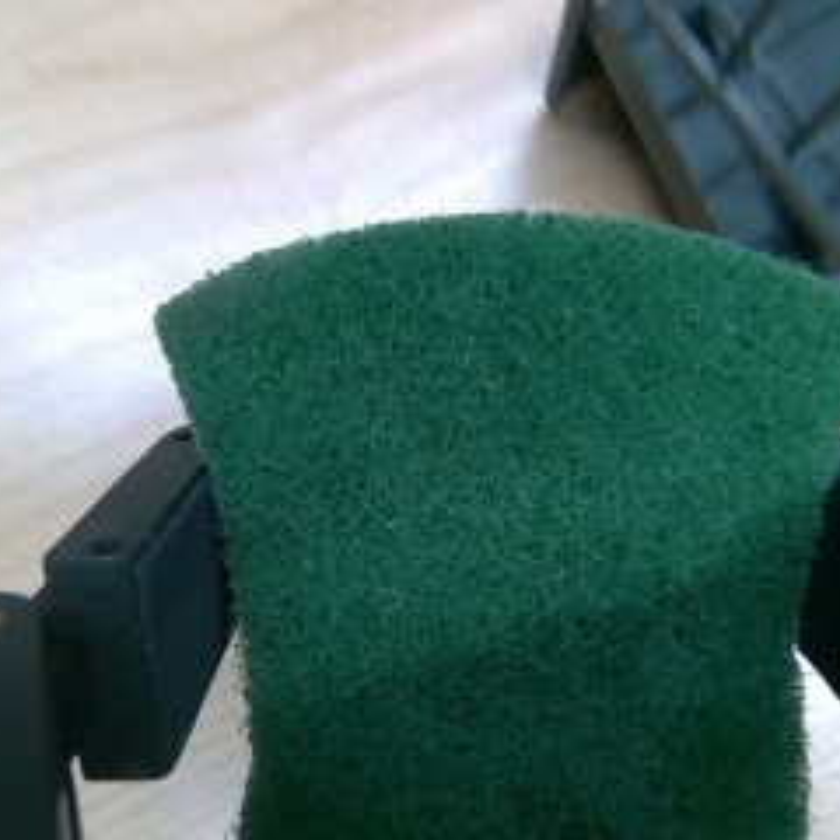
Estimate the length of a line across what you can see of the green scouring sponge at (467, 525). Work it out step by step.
Physical size ≈ 5.9 cm
Edges: (227, 528), (818, 523)
Size in pixels = √((818 - 227)² + (528 - 523)²) = 591 px
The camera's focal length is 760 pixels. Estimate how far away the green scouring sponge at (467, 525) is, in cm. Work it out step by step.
Distance from the camera = focal length · physical size / size in pixels = 760 · 5.9 / 591 = 7.6 cm
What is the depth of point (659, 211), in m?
0.196
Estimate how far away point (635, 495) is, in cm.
7.2
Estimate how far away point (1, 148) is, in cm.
19.3
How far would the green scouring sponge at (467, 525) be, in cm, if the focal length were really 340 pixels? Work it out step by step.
Distance from the camera = focal length · physical size / size in pixels = 340 · 5.9 / 591 = 3.4 cm
